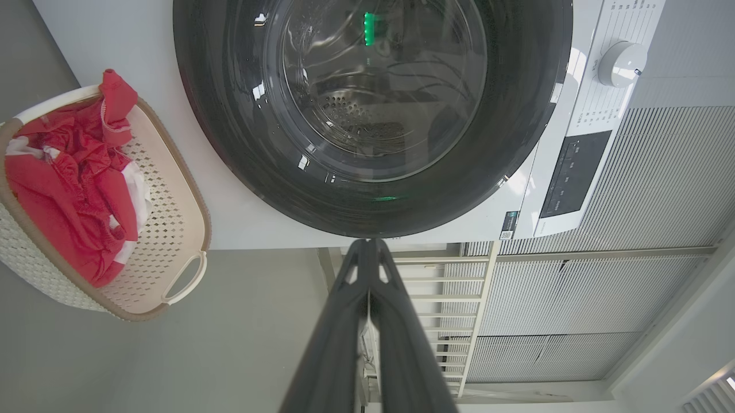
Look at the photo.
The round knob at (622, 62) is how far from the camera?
About 34.4 centimetres.
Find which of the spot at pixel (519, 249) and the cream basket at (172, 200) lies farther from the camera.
The spot at pixel (519, 249).
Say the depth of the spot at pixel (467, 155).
About 41.3 centimetres.
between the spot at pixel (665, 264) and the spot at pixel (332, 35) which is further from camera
The spot at pixel (665, 264).
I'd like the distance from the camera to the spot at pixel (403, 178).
About 45.3 centimetres.
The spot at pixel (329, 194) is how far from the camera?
About 46.0 centimetres.
